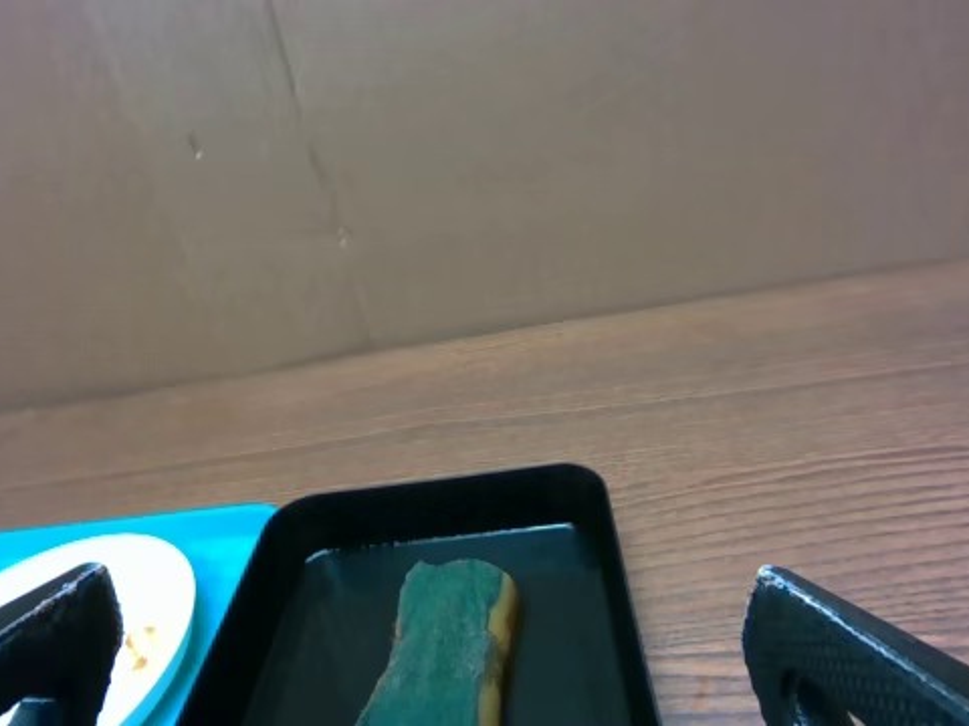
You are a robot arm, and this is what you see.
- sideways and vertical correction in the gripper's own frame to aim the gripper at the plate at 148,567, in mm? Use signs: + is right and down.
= -168, 203
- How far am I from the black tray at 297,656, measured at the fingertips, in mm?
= 260
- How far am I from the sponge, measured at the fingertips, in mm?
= 219
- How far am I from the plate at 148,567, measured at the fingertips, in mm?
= 349
